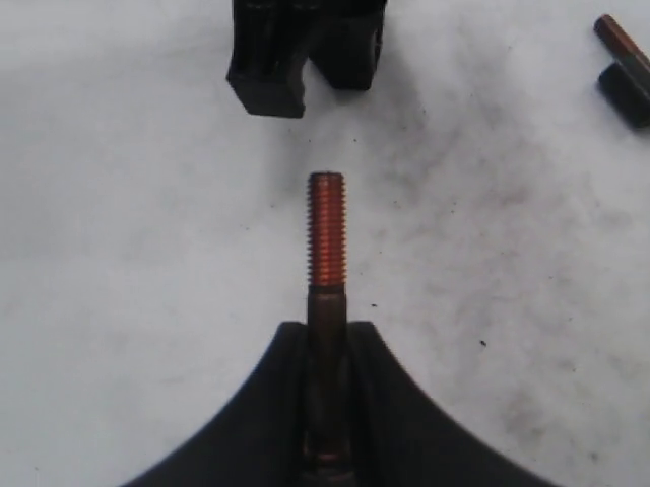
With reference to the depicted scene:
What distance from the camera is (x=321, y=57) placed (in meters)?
0.232

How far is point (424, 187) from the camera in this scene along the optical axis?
23.7cm

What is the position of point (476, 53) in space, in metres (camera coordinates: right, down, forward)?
(0.081, -0.090, 0.267)

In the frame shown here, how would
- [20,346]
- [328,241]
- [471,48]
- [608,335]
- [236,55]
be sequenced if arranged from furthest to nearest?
[471,48]
[608,335]
[20,346]
[236,55]
[328,241]

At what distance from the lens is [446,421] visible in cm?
7.6

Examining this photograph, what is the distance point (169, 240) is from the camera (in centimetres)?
21.8

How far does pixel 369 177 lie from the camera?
23.7cm

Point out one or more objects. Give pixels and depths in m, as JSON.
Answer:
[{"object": "bolt", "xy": [327, 237], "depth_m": 0.108}]

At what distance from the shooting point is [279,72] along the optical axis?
0.505 ft

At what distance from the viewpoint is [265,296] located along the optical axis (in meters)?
0.213

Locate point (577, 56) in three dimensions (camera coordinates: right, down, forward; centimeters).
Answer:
(13.6, -9.0, 27.1)

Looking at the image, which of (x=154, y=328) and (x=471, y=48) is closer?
(x=154, y=328)

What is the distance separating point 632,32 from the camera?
280 millimetres

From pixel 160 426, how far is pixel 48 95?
0.162m

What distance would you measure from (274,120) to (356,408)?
17.4 cm

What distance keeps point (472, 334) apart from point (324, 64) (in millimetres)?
141

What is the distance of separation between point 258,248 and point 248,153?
1.86 inches

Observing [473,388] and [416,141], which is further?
[416,141]
